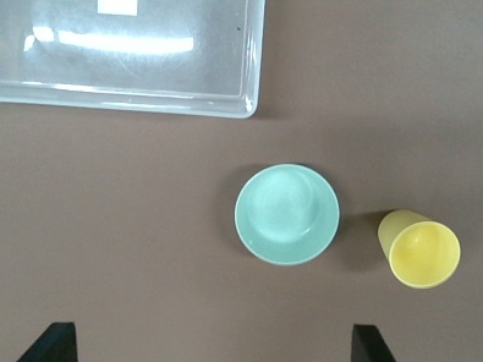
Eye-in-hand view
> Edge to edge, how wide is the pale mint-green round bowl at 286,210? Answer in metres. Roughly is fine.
Looks like 0.12 metres.
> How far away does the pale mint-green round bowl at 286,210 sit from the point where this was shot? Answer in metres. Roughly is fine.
Looks like 0.59 metres.
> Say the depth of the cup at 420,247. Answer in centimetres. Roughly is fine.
Roughly 55 centimetres.
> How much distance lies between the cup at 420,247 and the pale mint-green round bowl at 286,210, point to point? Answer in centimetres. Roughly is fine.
Around 16 centimetres, point to point.
